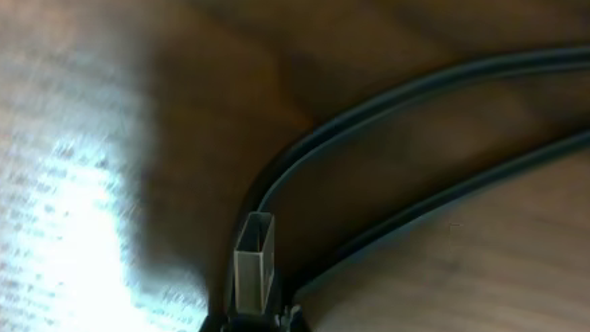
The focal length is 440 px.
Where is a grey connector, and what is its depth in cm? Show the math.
Position in the image: (256, 243)
Edges: (254, 213), (254, 313)
Size in pixels = 313 - 213 = 100 px
True size ~ 1.9 cm
Depth = focal length * true size / size in pixels = 440 * 1.9 / 100 = 8.4 cm
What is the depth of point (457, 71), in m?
0.077
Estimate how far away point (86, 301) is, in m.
0.094
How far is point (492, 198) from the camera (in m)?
0.086
